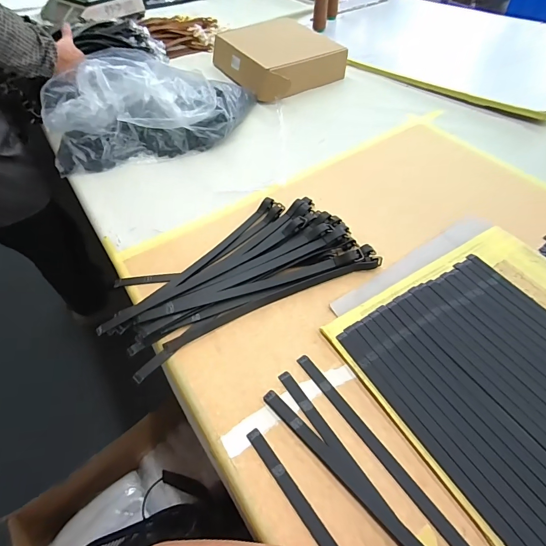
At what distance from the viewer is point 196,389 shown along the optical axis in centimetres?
45.2

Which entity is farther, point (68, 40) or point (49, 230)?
point (49, 230)

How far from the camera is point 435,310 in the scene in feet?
1.684

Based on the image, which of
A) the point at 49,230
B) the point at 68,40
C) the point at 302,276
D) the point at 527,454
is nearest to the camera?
the point at 527,454

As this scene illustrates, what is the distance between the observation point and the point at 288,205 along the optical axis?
0.657 m

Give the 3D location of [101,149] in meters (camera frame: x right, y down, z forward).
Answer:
(-0.382, -0.274, 0.765)

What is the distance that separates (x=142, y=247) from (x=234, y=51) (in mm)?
740

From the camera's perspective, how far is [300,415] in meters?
0.431

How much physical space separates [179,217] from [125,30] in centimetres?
75.3

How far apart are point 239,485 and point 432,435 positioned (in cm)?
23.2

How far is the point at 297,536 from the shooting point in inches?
13.97

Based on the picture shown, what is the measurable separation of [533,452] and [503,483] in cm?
5.8

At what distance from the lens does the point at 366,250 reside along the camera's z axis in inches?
22.73

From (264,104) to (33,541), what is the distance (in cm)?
106.8

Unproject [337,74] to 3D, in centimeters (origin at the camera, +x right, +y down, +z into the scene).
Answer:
(19.0, -58.7, 101.2)

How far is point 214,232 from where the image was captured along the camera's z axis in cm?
63.4

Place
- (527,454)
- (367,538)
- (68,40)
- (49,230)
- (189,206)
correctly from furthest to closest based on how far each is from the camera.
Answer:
(49,230) > (68,40) > (189,206) > (527,454) > (367,538)

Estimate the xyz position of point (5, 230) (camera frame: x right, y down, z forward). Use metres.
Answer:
(-0.733, -0.118, 0.945)

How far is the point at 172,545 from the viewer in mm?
323

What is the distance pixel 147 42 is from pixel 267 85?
42.1 cm

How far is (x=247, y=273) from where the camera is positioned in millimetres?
557

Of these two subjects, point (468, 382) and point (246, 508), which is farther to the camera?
point (468, 382)

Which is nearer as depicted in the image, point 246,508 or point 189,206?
point 246,508
